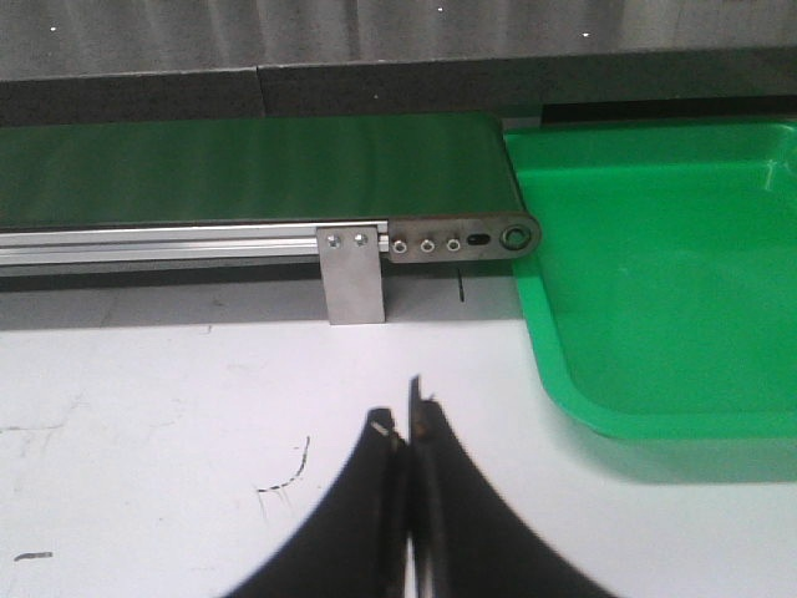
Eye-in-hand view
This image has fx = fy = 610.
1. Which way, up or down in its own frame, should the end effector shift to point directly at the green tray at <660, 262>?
Down
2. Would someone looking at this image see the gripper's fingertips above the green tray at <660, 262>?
No
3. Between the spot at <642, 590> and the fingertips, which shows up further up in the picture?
The fingertips
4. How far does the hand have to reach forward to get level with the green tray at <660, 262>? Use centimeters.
28.6 centimeters
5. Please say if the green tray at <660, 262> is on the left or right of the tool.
Right
